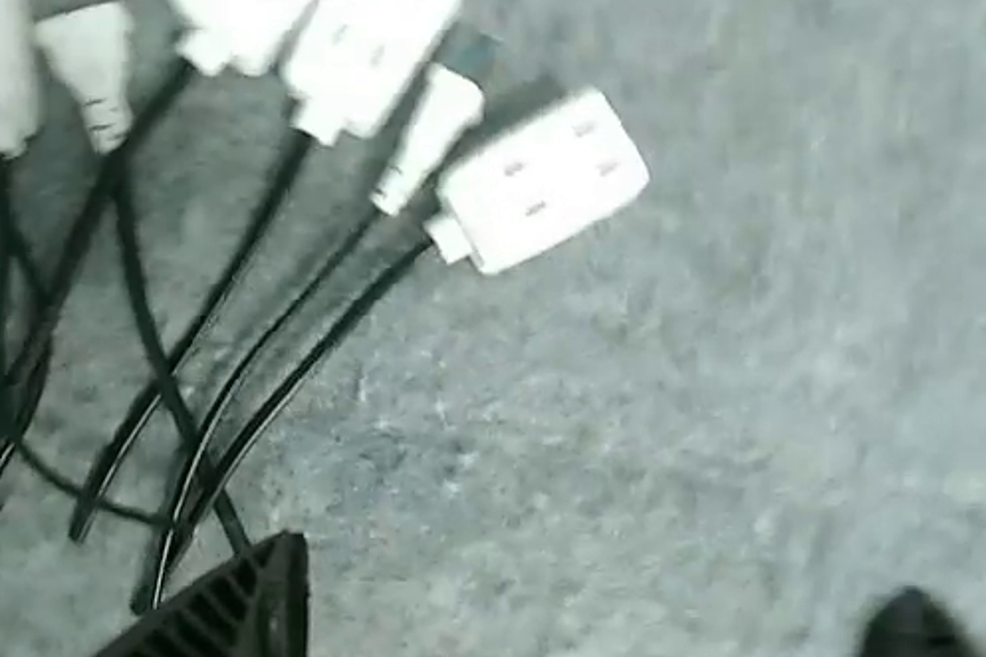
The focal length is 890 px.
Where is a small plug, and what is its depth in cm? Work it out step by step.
Location: (431, 124)
Edge pixels: (403, 206), (462, 78)
Apparent size = √((462 − 403)² + (206 − 78)²) = 141 px
Physical size ≈ 3.6 cm
Distance = focal length × physical size / apparent size = 890 × 3.6 / 141 = 22.7 cm
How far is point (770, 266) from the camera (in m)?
0.248
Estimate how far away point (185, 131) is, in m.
0.249
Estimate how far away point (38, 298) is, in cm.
24.5
